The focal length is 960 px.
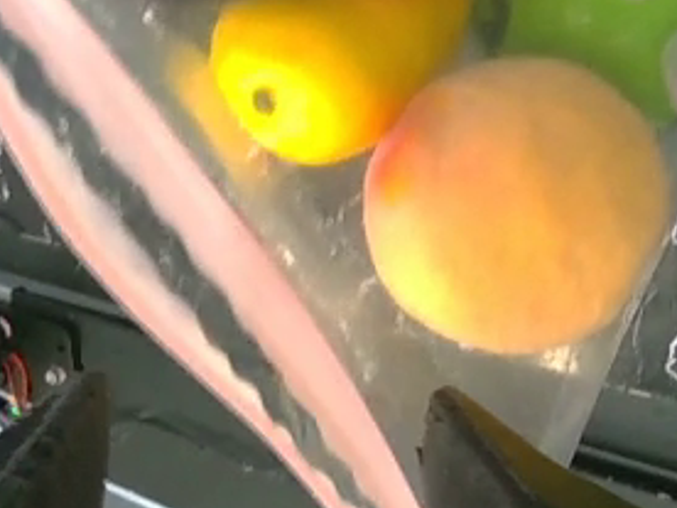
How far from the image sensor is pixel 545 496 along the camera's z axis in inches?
3.91

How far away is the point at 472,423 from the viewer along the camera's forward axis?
12.5 cm

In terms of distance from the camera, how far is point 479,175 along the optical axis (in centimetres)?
22.8

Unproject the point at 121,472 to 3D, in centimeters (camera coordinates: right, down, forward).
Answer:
(-14.6, 14.7, 63.4)

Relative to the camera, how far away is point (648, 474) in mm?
424

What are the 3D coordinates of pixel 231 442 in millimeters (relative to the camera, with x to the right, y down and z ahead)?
(-63, 111, 562)

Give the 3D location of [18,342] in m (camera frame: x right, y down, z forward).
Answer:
(-0.224, 0.062, 0.656)

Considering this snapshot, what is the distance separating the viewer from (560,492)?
0.102 meters

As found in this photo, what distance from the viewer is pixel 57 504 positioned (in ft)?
0.361

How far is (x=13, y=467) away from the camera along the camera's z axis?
0.342ft

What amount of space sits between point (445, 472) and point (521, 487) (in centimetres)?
2.3

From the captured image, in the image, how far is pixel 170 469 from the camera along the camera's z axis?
602mm

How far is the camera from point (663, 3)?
271 millimetres
